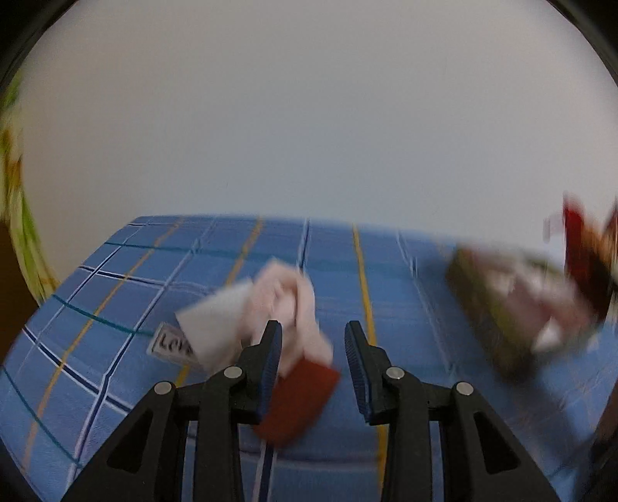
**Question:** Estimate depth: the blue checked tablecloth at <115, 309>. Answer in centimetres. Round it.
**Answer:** ~24 centimetres

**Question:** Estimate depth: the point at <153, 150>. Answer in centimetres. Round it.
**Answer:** ~38 centimetres

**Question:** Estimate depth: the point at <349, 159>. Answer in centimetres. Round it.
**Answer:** ~39 centimetres

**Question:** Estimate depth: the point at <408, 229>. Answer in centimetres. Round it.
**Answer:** ~46 centimetres

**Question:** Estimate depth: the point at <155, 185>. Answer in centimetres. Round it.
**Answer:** ~43 centimetres

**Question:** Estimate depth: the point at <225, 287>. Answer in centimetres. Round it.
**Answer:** ~31 centimetres

